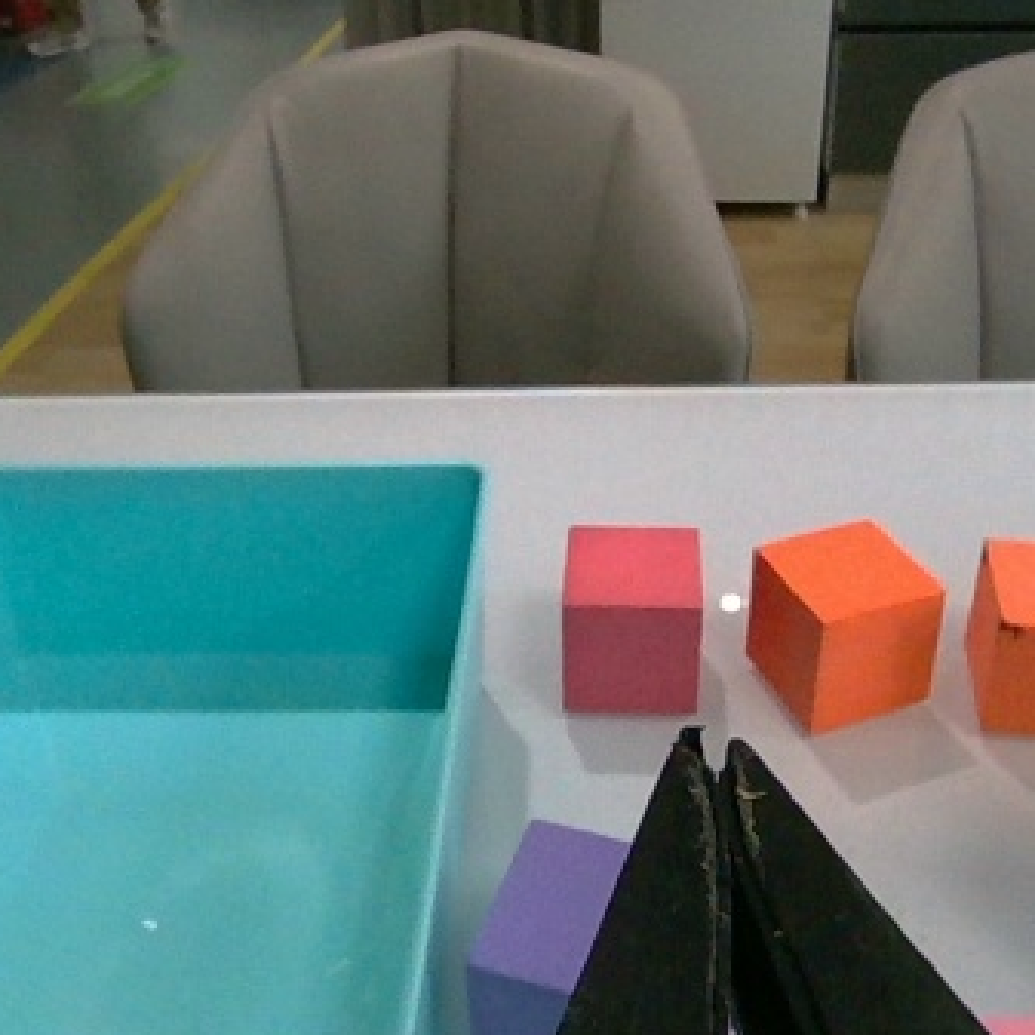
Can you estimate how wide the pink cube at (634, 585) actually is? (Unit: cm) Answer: Roughly 5.7 cm.
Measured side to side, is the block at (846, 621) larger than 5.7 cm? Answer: Yes.
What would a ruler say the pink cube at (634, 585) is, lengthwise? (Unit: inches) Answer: Roughly 3.1 in.
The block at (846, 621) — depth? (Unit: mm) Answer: Roughly 489 mm.
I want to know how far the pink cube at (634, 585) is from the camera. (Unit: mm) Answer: Roughly 511 mm.
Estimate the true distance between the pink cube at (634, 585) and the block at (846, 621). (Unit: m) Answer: Roughly 0.087 m.
